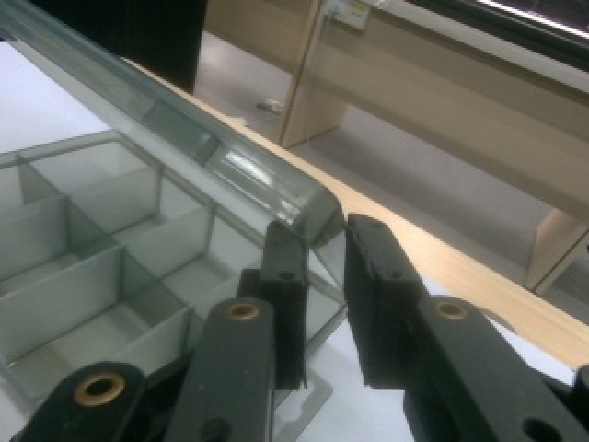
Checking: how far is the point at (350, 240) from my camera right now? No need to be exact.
Its depth is about 0.09 metres.
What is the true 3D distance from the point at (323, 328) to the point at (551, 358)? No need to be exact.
The distance is about 0.19 metres.
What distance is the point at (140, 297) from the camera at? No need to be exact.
Depth: 0.20 metres.
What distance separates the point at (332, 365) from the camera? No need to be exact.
It's roughly 0.22 metres from the lens.
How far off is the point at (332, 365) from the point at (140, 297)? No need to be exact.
My estimate is 0.11 metres.
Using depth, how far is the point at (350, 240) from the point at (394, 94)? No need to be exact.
Straight line: 1.57 metres.
